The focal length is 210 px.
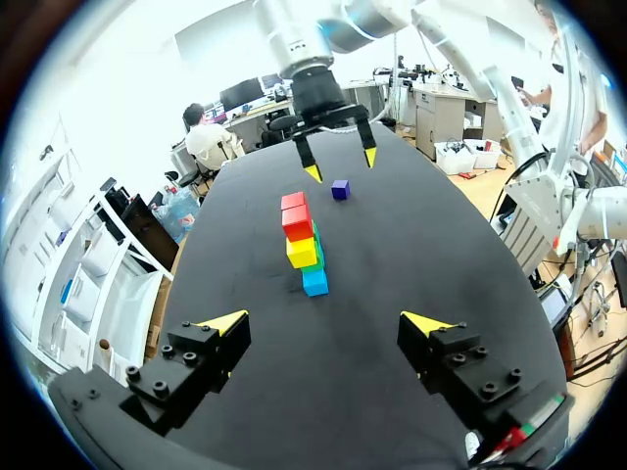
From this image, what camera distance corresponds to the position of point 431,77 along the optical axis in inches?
58.34

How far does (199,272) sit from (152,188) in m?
2.35

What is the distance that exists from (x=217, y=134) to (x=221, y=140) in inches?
3.05

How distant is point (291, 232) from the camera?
24.3 centimetres

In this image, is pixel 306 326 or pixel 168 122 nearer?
pixel 306 326

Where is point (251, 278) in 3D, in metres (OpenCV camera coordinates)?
(-0.125, 0.068, 0.342)

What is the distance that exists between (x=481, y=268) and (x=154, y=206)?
7.596 ft

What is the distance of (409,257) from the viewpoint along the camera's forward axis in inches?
12.14

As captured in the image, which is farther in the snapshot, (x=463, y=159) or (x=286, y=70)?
(x=463, y=159)

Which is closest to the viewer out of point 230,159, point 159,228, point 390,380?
point 390,380

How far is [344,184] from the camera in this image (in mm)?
420

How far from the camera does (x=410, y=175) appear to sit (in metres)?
0.45

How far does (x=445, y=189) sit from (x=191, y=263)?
0.60 metres

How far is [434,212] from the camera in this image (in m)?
0.36

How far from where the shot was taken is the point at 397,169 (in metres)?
0.48

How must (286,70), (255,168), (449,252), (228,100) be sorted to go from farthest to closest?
(228,100) → (255,168) → (449,252) → (286,70)

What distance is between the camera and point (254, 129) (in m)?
2.42

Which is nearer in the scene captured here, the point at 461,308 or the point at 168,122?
the point at 461,308

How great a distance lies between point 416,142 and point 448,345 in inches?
97.89

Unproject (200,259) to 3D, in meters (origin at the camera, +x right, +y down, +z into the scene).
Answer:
(-0.273, 0.046, 0.401)

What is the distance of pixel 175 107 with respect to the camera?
6.381ft

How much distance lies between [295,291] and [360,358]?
5.57 inches

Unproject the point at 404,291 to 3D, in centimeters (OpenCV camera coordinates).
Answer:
(11.6, 7.4, 27.3)
